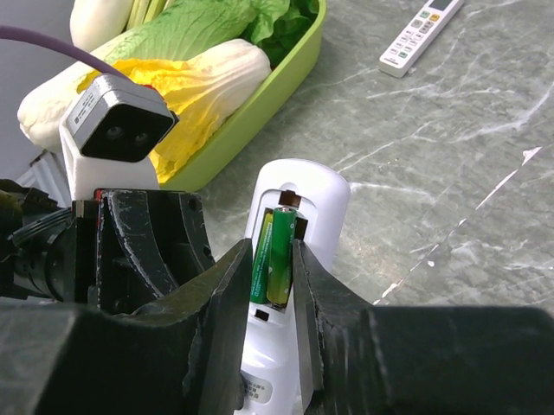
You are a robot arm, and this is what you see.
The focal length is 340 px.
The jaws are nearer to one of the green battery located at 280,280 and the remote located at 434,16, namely the green battery.
